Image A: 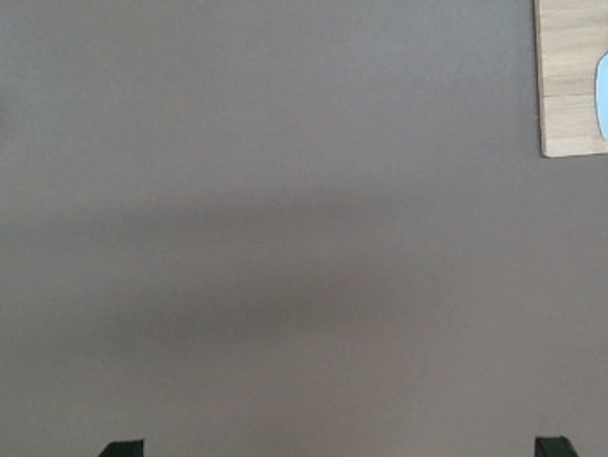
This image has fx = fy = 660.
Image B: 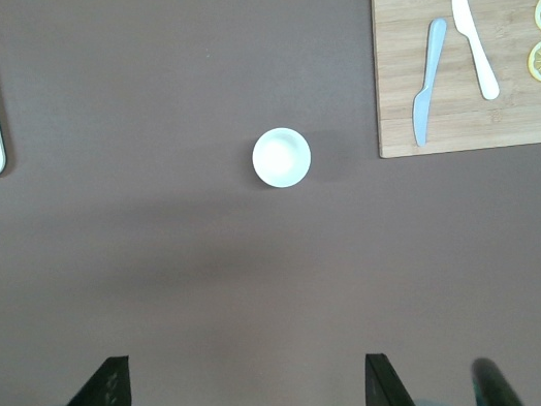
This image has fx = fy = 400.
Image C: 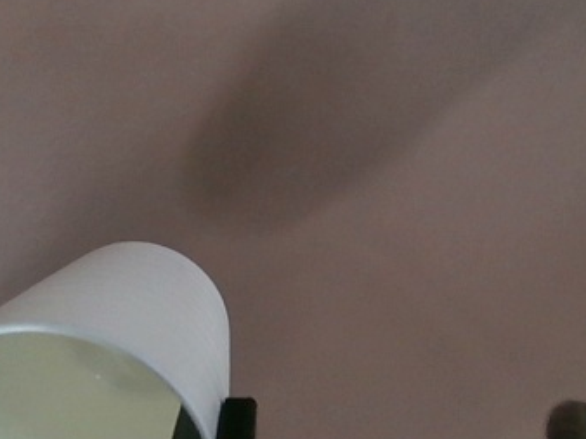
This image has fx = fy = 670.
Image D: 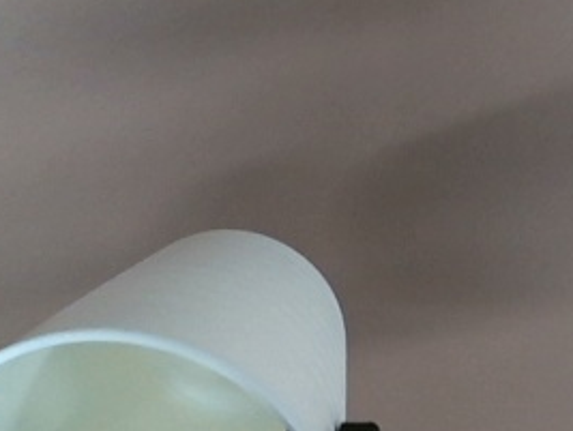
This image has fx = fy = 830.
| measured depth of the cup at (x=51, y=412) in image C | 19.8 centimeters |
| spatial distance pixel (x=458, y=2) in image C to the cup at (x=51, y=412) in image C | 20.4 centimeters |
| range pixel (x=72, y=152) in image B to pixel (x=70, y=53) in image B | 14.4 centimeters |
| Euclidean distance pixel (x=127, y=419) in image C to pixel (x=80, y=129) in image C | 11.7 centimeters |
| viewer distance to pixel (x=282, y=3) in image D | 24.1 centimeters |
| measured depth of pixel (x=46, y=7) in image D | 25.6 centimeters |
